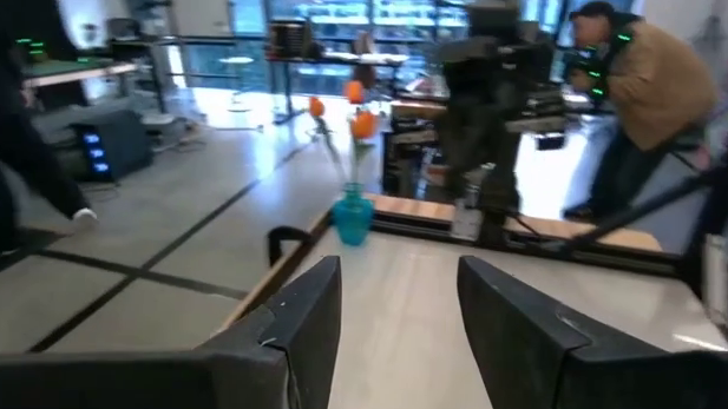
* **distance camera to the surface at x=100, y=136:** 117.3 in.
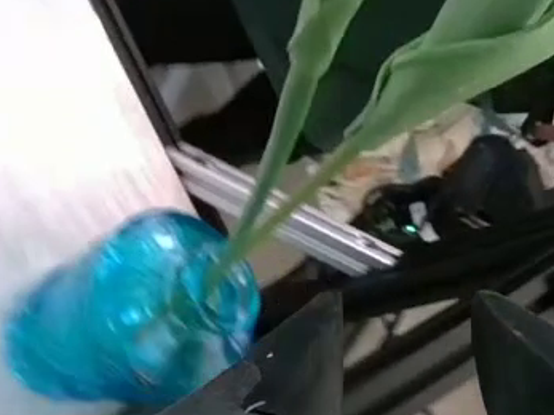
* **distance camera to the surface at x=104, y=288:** 7.1 in.
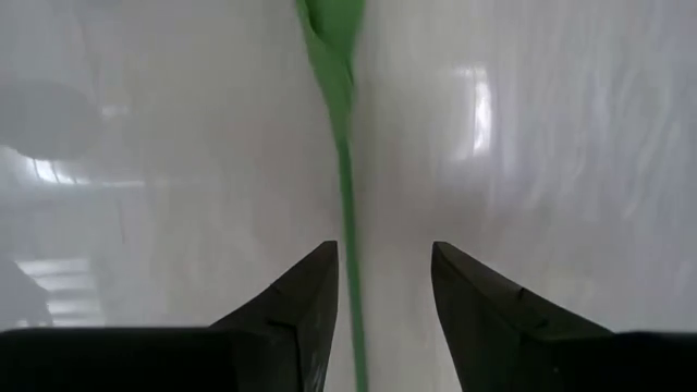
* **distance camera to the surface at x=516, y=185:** 4.7 in.
